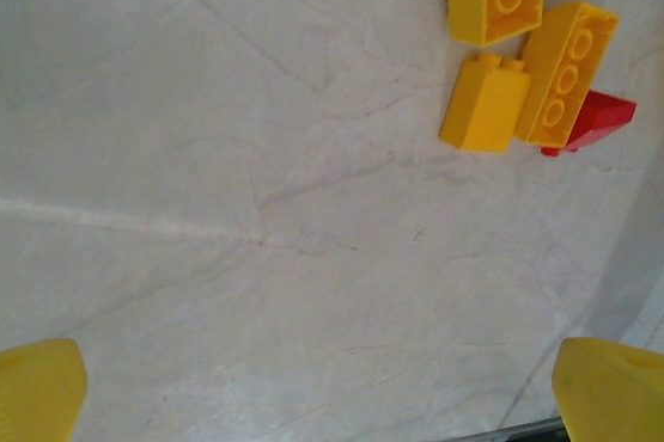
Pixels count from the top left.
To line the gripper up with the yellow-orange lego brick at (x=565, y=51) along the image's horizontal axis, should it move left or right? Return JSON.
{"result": "right"}

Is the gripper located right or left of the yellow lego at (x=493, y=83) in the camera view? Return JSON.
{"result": "left"}

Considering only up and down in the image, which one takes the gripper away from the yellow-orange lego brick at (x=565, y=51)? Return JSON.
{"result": "down"}

